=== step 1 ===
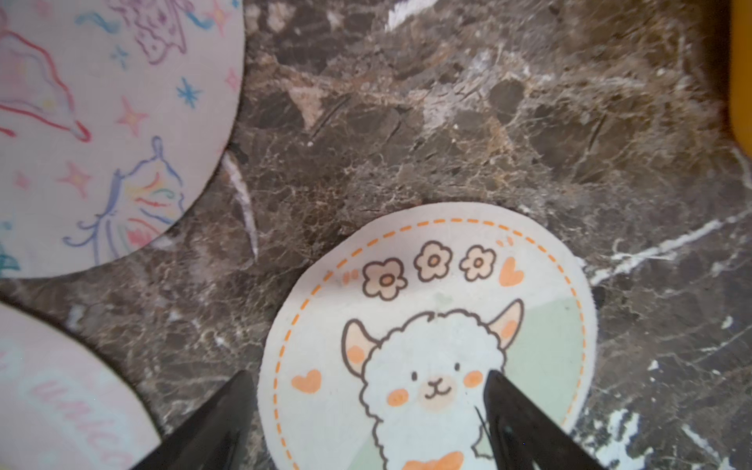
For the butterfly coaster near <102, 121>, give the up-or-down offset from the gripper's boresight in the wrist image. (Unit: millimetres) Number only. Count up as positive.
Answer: +79
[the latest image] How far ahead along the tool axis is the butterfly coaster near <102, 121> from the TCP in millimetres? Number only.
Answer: 37
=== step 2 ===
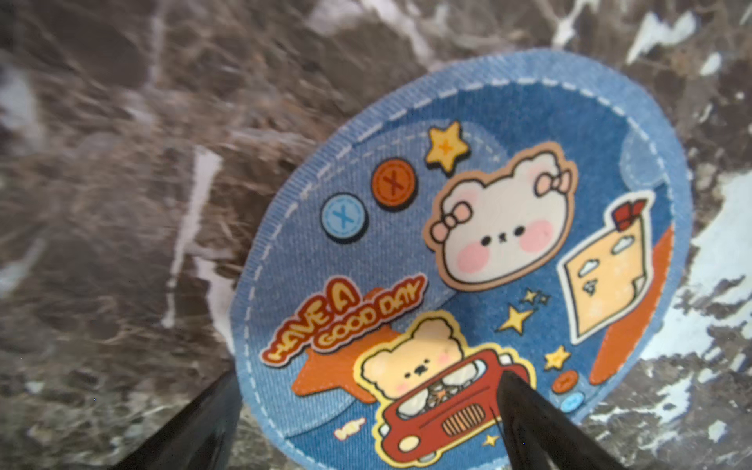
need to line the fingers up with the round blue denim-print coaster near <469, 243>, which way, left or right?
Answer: right
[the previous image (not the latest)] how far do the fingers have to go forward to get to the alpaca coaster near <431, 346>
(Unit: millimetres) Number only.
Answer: 31
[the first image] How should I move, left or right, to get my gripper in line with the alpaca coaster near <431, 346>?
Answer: right
